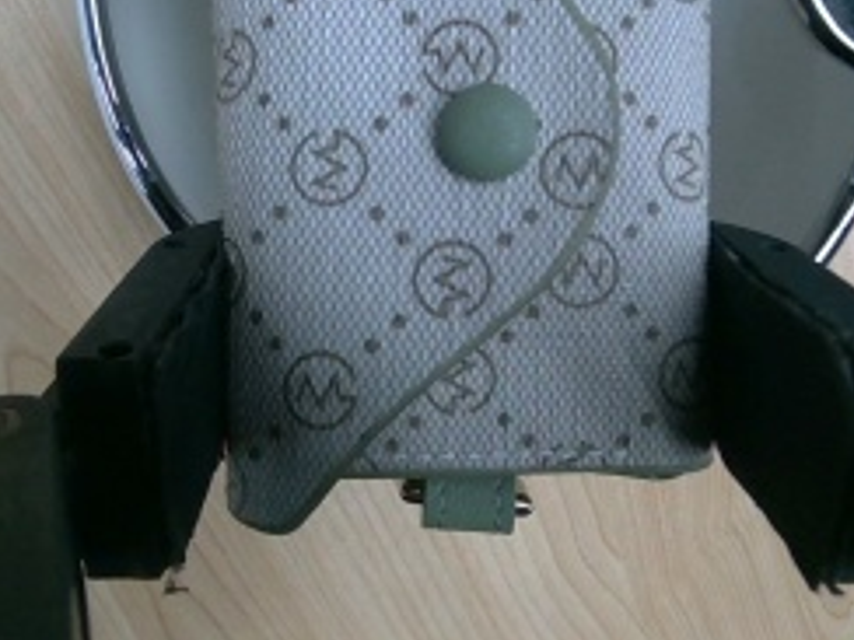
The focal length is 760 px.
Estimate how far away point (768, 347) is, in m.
0.08
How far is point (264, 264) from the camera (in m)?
0.08
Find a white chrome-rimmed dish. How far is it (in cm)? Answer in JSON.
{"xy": [113, 68], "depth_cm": 11.0}
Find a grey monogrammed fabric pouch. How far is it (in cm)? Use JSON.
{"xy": [463, 138], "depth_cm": 7.6}
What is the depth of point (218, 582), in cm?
21.3
